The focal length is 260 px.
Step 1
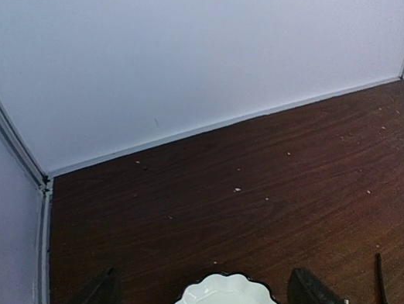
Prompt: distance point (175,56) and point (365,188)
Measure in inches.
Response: about 17.5 inches

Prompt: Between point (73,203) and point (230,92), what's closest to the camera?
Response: point (73,203)

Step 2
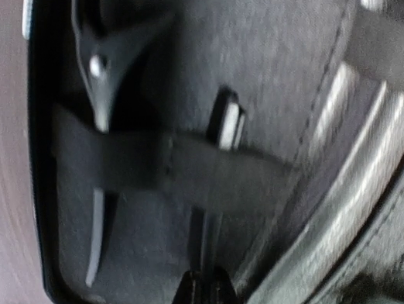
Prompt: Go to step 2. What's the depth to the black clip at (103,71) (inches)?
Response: about 2.1 inches

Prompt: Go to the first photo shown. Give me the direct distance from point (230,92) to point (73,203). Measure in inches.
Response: about 15.9 inches

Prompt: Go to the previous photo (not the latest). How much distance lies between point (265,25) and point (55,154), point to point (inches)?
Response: about 20.9 inches

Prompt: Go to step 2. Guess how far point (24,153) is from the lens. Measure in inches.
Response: about 3.6 inches

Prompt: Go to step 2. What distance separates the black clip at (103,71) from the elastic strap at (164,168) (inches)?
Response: about 1.2 inches

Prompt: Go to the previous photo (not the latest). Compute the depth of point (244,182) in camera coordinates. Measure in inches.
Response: about 18.5 inches

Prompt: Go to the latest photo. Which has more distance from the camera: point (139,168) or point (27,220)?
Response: point (27,220)

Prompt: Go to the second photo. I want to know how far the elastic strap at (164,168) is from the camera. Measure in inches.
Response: about 2.8 inches

